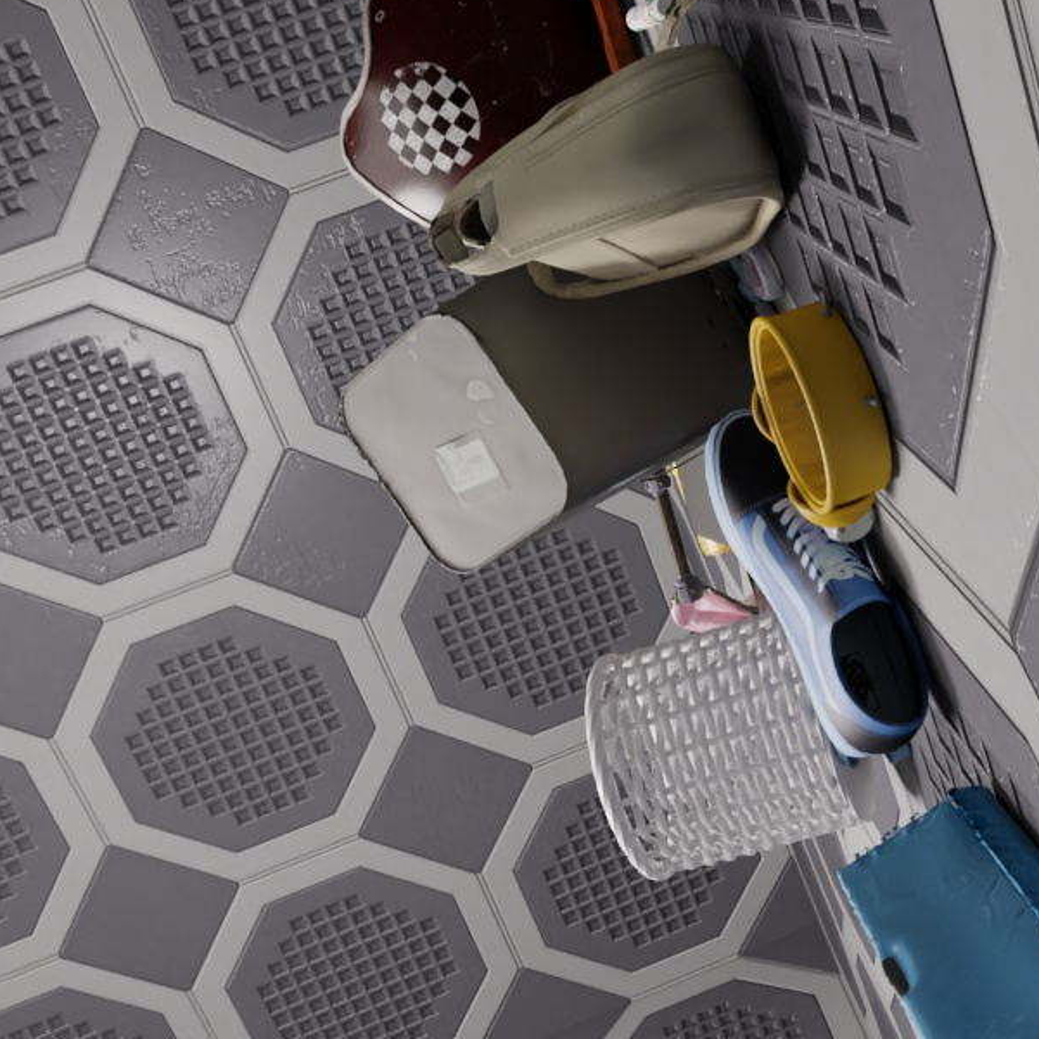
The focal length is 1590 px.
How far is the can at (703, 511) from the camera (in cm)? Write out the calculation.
Edges: (684, 460), (713, 555)
True size across the line of sight ~ 10.1 cm
Size in the image = sqrt((713 - 684)**2 + (555 - 460)**2) = 99 px
Distance = focal length * true size / size in the image = 1590 * 10.1 / 99 = 162.2 cm
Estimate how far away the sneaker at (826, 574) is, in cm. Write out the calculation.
Edges: (729, 414), (901, 747)
True size across the line of sight ~ 23.6 cm
Size in the image = sqrt((901 - 729)**2 + (747 - 414)**2) = 375 px
Distance = focal length * true size / size in the image = 1590 * 23.6 / 375 = 100.1 cm
